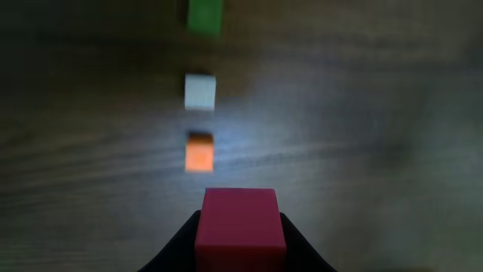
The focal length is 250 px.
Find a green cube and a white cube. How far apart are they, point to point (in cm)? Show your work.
Green cube: at (200, 25), depth ≈ 19.2 cm
White cube: at (200, 83), depth ≈ 21.6 cm
Offset in the image plane ≈ 4.1 cm
Depth offset = 21.6 - 19.2 = 2.4 cm
Distance = sqrt(offset in the image plane^2 + depth offset^2) = sqrt(4.1^2 + 2.4^2) = 4.8 cm
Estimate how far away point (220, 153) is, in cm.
25.2
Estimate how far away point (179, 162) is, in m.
0.250
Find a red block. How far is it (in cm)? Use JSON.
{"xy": [240, 245], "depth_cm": 6.8}
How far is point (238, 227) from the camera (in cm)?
7.4
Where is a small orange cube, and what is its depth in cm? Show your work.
Location: (200, 146)
Opposite edges: (185, 152), (213, 153)
Span in the image = sqrt((213 - 185)^2 + (153 - 152)^2) = 28 px
Real span ≈ 2.5 cm
Depth = focal length * real span / span in the image = 250 * 2.5 / 28 = 22.3 cm
